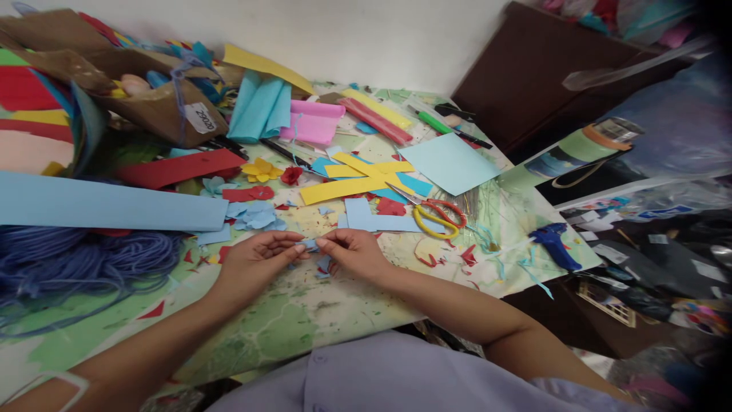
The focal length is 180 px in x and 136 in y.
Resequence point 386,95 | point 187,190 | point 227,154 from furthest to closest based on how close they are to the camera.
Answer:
point 386,95 > point 227,154 > point 187,190

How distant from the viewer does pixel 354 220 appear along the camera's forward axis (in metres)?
0.330

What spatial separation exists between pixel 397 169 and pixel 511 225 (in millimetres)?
307

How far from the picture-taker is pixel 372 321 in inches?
9.98

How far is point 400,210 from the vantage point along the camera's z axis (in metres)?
0.359

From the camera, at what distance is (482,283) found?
31.4 cm

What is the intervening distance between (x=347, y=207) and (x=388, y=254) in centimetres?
13.5

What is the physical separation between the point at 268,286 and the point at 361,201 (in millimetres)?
231

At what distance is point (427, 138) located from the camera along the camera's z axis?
20.26 inches

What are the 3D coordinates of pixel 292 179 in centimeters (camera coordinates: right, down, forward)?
(-14.1, -6.8, 33.2)

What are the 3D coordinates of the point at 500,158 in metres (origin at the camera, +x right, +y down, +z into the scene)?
(0.396, -0.192, 0.536)

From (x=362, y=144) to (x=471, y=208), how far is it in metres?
0.332

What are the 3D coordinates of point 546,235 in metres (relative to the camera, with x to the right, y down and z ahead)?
(0.369, 0.079, 0.372)

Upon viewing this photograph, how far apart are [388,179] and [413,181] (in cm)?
6.1

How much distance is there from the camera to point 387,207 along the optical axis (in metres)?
0.357

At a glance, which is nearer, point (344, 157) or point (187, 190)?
point (187, 190)

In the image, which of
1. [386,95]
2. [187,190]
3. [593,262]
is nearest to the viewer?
[187,190]

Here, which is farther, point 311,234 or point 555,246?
point 555,246

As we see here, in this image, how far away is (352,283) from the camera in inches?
10.82

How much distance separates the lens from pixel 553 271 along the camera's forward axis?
0.359 m

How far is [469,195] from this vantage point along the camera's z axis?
1.384 feet

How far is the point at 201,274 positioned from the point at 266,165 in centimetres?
24.5

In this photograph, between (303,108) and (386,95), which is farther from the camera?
(386,95)
